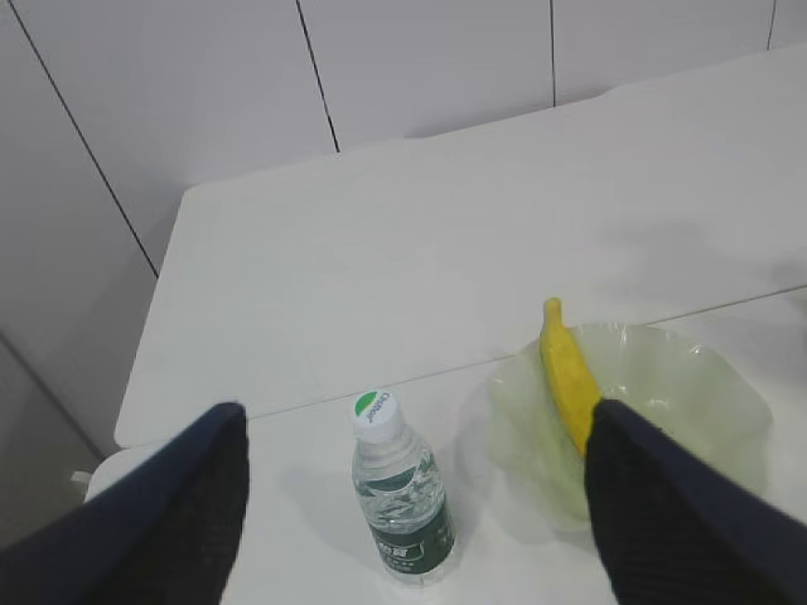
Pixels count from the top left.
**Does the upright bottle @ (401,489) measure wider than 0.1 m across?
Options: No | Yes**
No

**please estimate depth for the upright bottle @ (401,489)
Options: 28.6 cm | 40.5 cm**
40.5 cm

